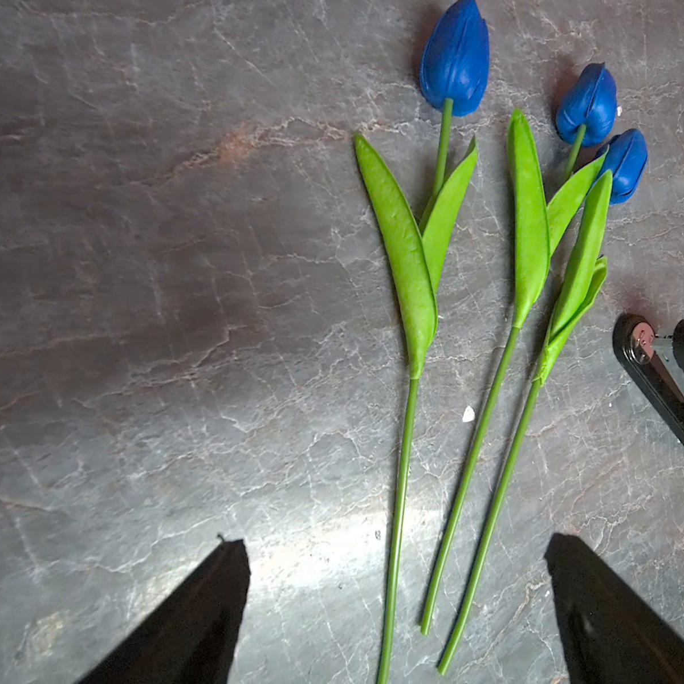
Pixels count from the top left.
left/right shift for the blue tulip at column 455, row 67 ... 1.0 inches right
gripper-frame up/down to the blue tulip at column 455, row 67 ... 4.5 inches up
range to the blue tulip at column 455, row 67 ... 7.1 inches
